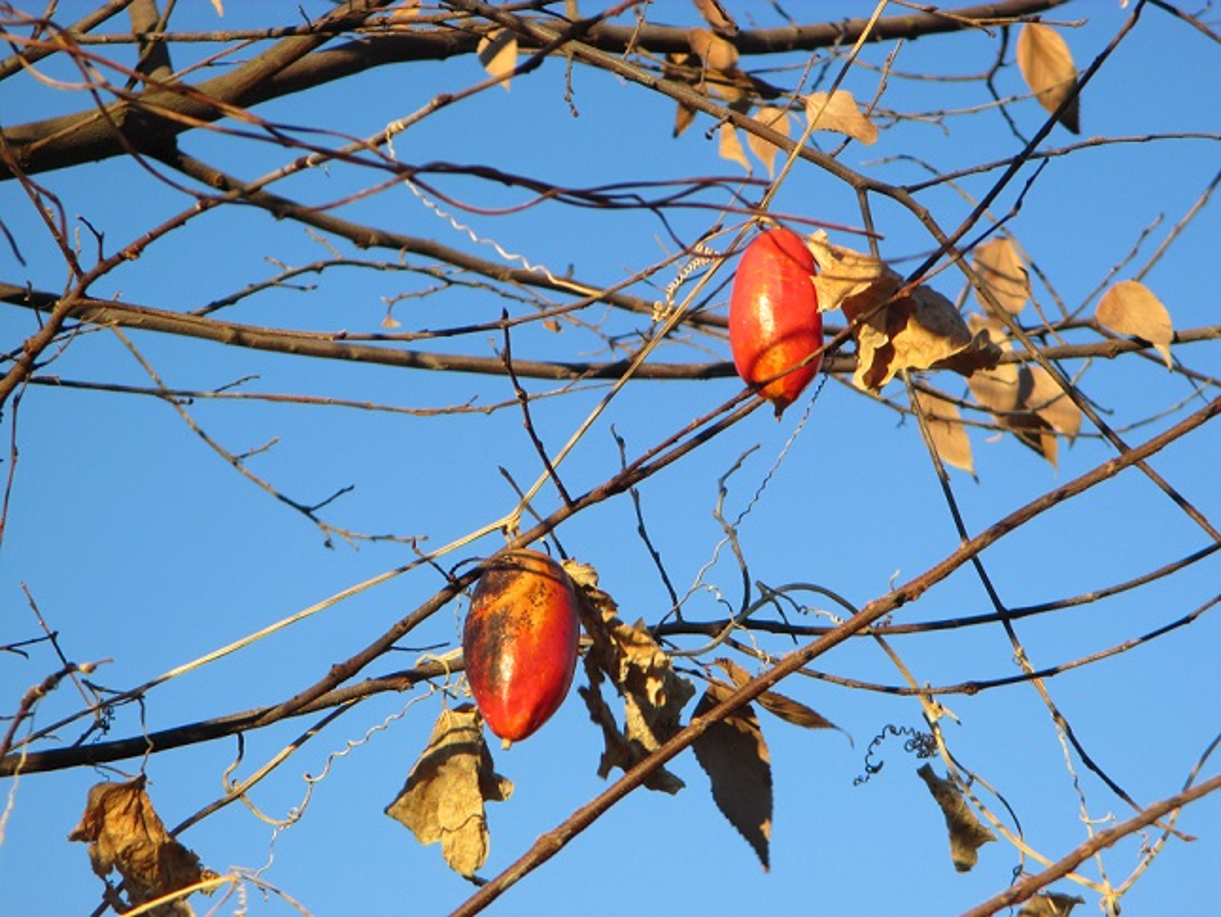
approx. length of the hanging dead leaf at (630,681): 8.3 cm
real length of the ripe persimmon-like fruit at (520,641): 6.3 cm
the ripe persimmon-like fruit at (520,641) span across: 3.7 cm
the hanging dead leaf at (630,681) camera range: 78.6 cm
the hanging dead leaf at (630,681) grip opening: 3.2 cm
